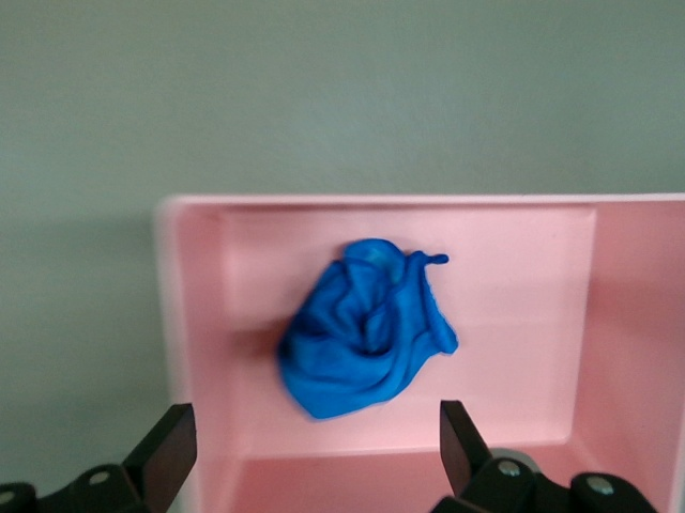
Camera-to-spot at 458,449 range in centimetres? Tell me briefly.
Roughly 12.2 cm from the viewpoint.
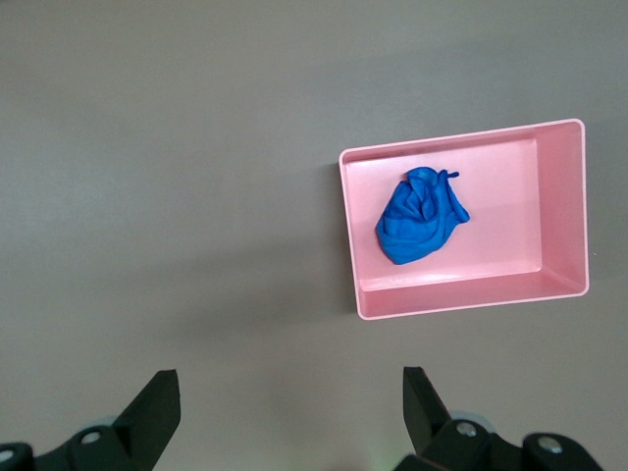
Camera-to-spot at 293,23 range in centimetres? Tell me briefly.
Roughly 57.1 cm from the viewpoint.
